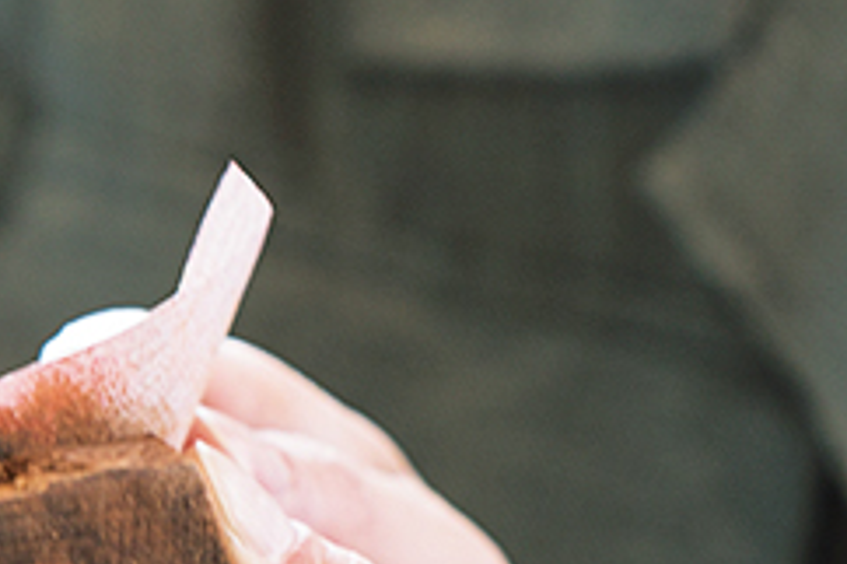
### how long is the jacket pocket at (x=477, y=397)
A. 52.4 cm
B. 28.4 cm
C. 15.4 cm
C. 15.4 cm

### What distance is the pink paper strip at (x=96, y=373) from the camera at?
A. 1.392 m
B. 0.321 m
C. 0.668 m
B. 0.321 m

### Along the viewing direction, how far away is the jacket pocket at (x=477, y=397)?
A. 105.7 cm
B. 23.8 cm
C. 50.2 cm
C. 50.2 cm

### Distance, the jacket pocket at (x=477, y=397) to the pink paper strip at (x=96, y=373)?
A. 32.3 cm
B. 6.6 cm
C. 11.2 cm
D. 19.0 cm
D. 19.0 cm

